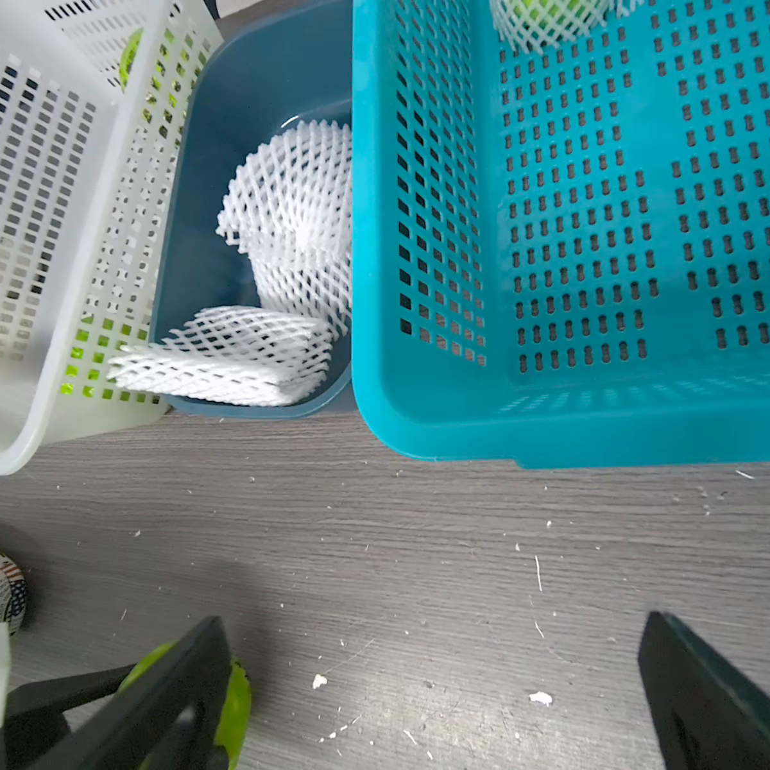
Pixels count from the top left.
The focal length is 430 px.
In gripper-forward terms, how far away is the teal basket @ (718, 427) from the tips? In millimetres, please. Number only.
41
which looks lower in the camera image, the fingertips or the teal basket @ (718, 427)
the fingertips
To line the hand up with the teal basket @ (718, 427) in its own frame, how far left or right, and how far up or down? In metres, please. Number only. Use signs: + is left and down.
[-0.075, -0.025]
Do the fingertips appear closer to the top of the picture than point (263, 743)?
yes
